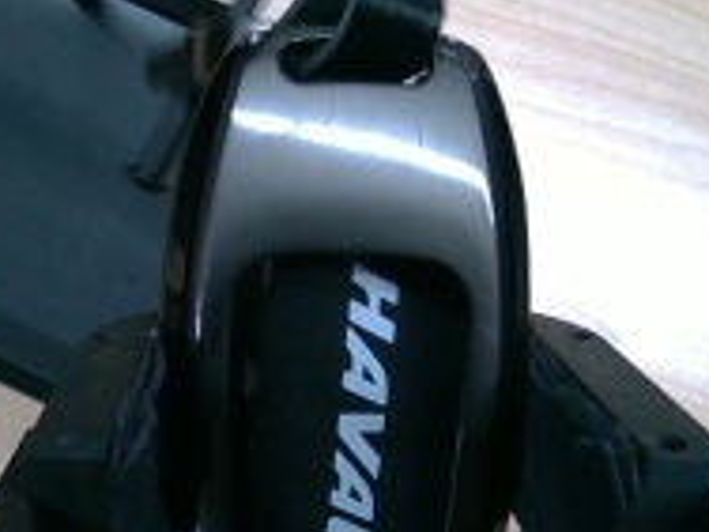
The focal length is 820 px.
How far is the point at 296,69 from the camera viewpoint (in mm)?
89

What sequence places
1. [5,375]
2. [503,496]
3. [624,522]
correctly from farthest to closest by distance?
[5,375] → [503,496] → [624,522]

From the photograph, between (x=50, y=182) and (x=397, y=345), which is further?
(x=50, y=182)

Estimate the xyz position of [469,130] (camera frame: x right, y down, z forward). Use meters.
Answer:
(0.012, -0.014, 0.088)

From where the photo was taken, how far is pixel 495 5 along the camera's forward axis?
1.042ft

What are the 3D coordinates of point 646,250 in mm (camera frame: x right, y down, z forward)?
(106, -5, 316)

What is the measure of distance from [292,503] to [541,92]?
25.4 cm

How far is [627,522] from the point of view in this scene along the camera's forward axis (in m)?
0.072

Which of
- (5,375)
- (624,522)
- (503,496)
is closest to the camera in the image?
(624,522)

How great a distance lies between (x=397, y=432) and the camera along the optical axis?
0.091m

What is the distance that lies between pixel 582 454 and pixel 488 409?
0.013 meters

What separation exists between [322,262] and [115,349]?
0.083ft

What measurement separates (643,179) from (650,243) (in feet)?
0.078

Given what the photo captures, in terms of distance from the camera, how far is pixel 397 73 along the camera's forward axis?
88 mm

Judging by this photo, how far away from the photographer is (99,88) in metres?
0.308

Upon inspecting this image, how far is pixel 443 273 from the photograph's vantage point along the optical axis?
8.9cm

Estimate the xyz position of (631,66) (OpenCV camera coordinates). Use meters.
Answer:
(0.100, -0.072, 0.319)

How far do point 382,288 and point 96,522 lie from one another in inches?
1.51

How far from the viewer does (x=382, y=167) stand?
0.087 m

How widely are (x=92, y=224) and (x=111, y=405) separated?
0.800 ft

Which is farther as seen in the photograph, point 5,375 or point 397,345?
point 5,375

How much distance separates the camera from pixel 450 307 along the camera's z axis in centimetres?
8.9

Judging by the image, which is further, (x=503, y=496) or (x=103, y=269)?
(x=103, y=269)
